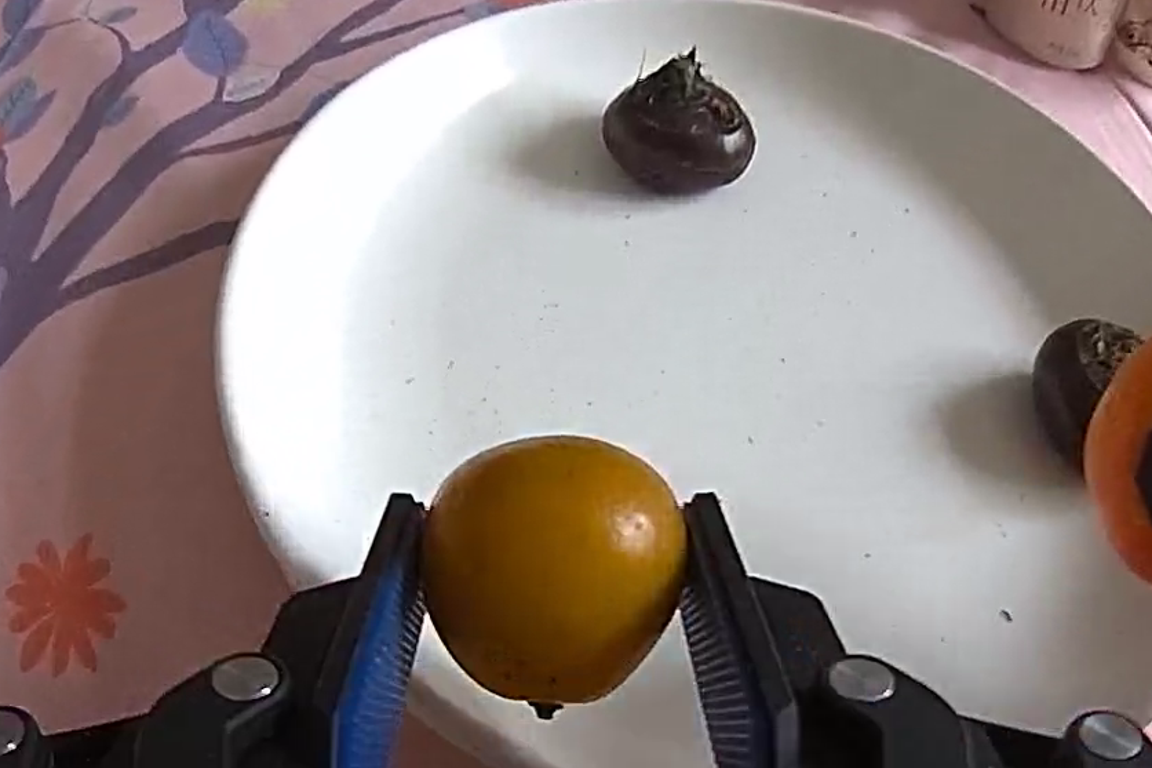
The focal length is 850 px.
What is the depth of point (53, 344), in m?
0.206
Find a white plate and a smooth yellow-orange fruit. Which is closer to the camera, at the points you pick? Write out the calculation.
White plate: pixel (425, 344), depth ≈ 20.1 cm
Smooth yellow-orange fruit: pixel (556, 592), depth ≈ 9.7 cm
Depths: 9.7 < 20.1
Closer: smooth yellow-orange fruit
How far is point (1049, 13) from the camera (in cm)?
31.2
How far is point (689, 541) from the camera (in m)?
0.109
